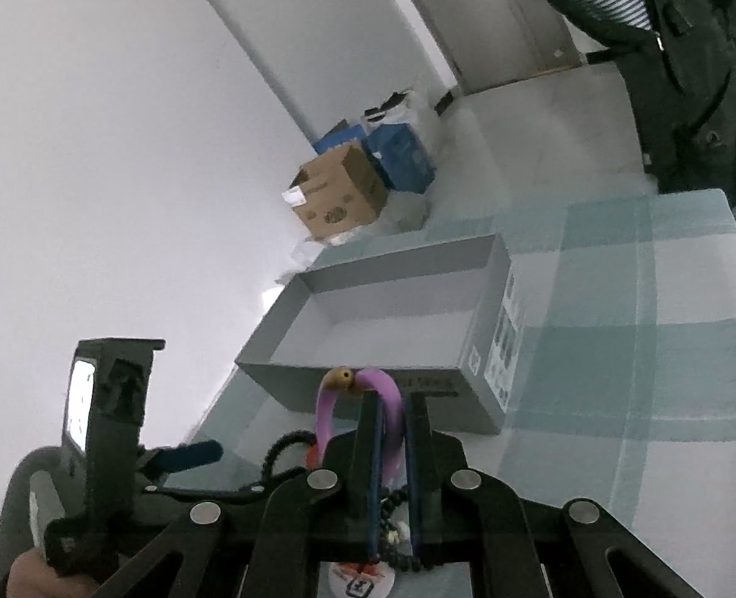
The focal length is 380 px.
**Question:** The spot at pixel [551, 37] and the spot at pixel [425, 224]: which of them is farther from the lens? Tell me briefly.
**Answer:** Farther: the spot at pixel [551, 37]

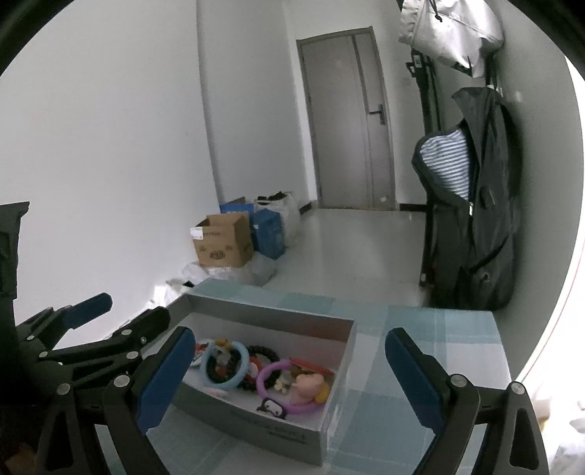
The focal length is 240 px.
**Question:** The spot at pixel [413, 433] and the spot at pixel [400, 173]: which of them is farther from the lens? Tell me briefly.
**Answer:** Farther: the spot at pixel [400, 173]

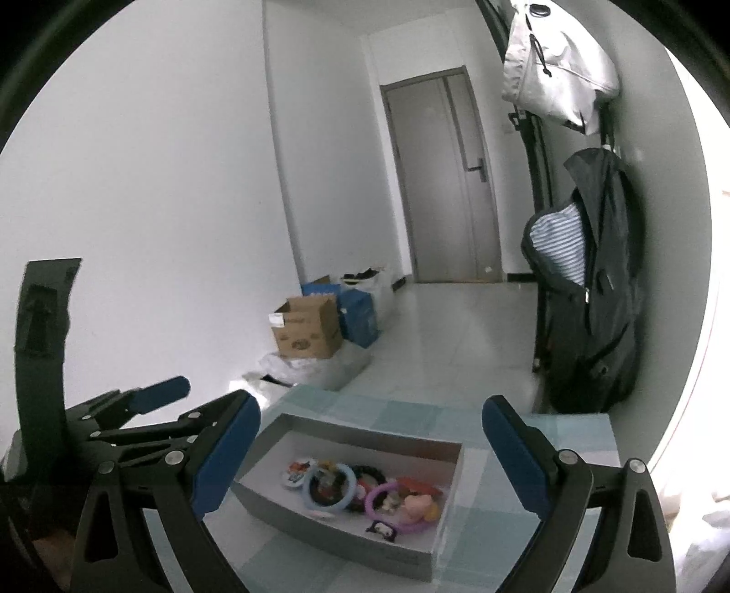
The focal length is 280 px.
**Question:** The spot at pixel [195, 254] and the spot at pixel [482, 116]: which of them is farther from the lens? Tell me briefly.
**Answer:** Farther: the spot at pixel [482, 116]

